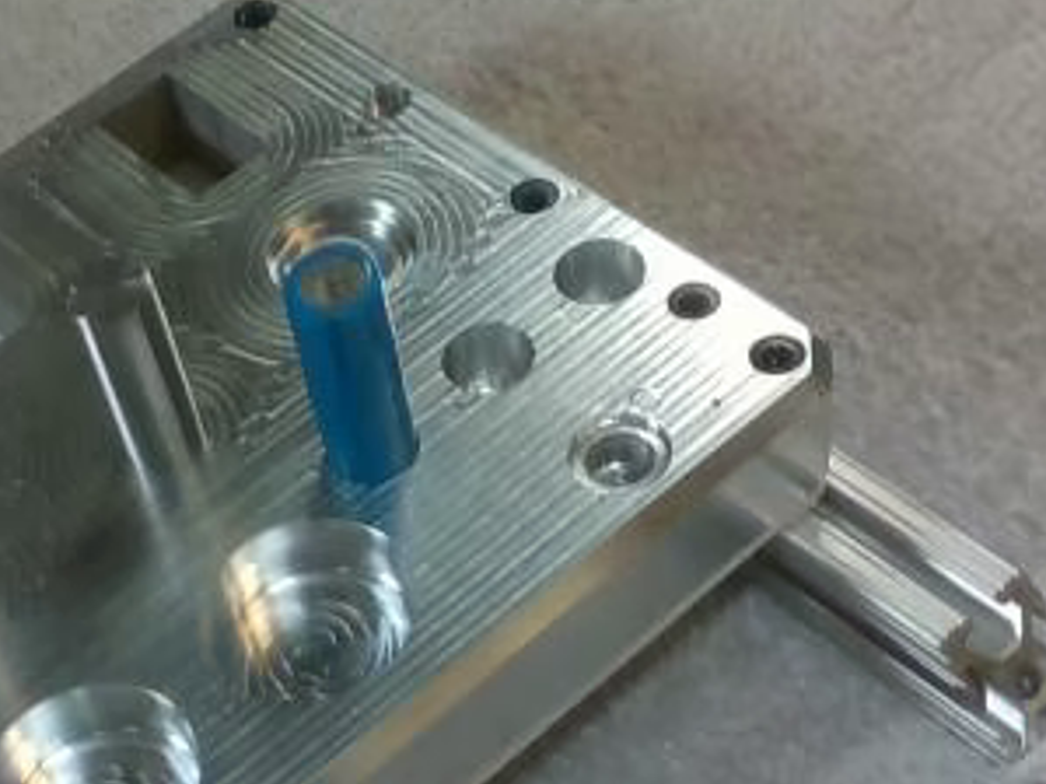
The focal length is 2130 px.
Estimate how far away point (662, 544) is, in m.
0.403
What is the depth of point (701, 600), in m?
0.450
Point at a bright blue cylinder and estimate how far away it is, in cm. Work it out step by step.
Position in the image: (334, 285)
Edge pixels: (306, 374), (398, 351)
Apparent size = √((398 − 306)² + (374 − 351)²) = 95 px
Actual size ≈ 1.7 cm
Distance from the camera = focal length × actual size ÷ apparent size = 2130 × 1.7 ÷ 95 = 38.1 cm
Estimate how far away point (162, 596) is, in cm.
40.5
